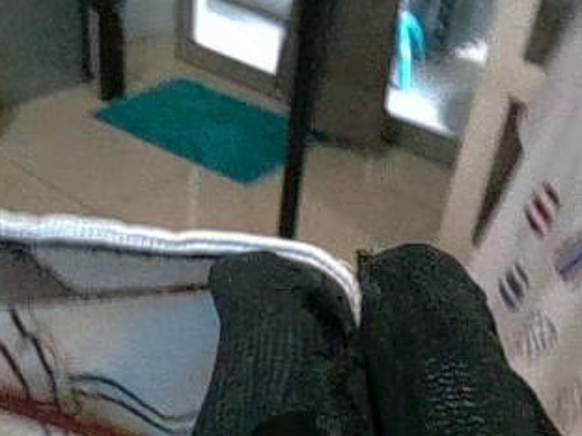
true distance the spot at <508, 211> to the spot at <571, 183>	4.5 inches
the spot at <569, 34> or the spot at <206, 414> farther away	the spot at <569, 34>
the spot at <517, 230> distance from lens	30.0 inches
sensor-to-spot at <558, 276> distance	27.3 inches
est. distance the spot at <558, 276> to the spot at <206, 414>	26.6 inches
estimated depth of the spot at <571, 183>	26.3 inches
